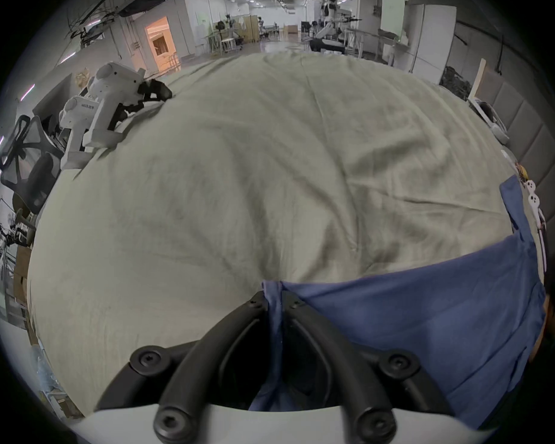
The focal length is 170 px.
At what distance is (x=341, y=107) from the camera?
0.180 meters

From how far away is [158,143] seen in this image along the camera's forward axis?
175 mm

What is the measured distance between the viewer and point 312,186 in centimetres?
12.3

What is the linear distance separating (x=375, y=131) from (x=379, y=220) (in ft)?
0.394

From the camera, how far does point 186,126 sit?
0.184 meters

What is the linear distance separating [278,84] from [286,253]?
0.281 metres

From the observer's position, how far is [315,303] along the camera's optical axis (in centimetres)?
9.0

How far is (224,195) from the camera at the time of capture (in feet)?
0.411

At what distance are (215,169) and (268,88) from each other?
0.191 metres

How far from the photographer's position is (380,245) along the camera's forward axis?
100mm

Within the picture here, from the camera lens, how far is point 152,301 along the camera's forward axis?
91 mm

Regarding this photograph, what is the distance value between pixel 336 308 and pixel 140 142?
316mm

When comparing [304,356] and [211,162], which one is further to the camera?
[211,162]

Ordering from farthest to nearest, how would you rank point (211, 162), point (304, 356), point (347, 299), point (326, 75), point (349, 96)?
point (326, 75)
point (349, 96)
point (211, 162)
point (347, 299)
point (304, 356)

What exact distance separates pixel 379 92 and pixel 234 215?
1.114 ft

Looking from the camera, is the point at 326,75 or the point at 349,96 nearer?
the point at 349,96

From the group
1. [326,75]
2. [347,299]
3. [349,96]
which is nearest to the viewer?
[347,299]

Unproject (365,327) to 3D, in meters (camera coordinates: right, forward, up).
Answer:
(0.051, 0.078, -0.061)

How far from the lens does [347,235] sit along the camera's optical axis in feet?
0.341

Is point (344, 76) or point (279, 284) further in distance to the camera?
point (344, 76)

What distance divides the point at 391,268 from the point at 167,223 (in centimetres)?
16.6

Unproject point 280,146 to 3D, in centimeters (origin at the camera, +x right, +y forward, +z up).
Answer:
(0.3, 14.6, 6.8)

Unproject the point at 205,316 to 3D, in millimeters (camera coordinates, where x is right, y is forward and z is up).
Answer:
(-43, 87, -57)
